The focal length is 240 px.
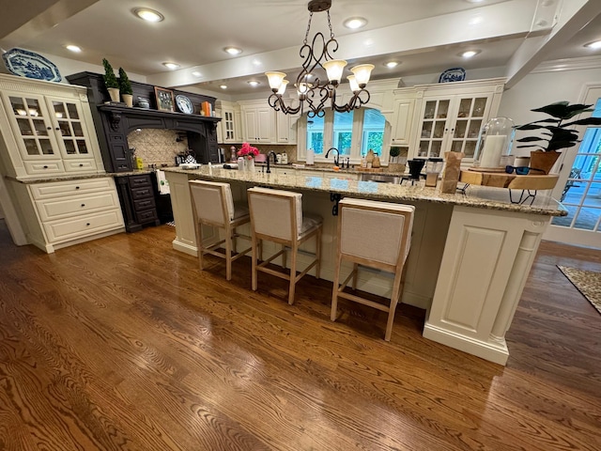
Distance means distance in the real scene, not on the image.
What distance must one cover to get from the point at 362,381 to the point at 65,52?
5.15 meters

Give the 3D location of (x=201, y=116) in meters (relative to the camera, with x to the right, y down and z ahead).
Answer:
(-1.80, -1.97, 4.35)

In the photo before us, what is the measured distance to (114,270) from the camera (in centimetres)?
255

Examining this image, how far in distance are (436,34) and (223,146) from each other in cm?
478

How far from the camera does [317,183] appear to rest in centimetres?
200

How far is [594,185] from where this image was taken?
332 centimetres

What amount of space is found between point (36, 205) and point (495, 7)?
5073 mm

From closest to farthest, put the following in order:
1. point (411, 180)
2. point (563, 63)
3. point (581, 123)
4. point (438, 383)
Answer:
point (581, 123), point (438, 383), point (411, 180), point (563, 63)

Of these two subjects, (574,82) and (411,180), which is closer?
(411,180)

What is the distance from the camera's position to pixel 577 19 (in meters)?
1.61

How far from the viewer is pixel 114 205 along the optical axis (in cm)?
349

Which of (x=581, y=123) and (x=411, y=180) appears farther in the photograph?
(x=411, y=180)

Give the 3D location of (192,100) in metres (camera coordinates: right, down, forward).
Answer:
(-1.99, -2.30, 4.38)

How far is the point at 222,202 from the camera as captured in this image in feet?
7.02

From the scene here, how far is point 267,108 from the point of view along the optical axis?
202 inches

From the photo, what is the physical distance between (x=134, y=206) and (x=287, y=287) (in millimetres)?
2886

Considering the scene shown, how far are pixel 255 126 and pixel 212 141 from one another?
110 cm

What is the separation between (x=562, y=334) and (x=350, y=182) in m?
1.96

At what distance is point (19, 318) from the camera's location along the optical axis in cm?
183

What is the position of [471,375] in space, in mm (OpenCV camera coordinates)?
(1049, 916, 1461)

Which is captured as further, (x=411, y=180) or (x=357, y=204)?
(x=411, y=180)

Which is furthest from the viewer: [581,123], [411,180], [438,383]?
[411,180]

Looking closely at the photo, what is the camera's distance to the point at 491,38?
6.93 ft
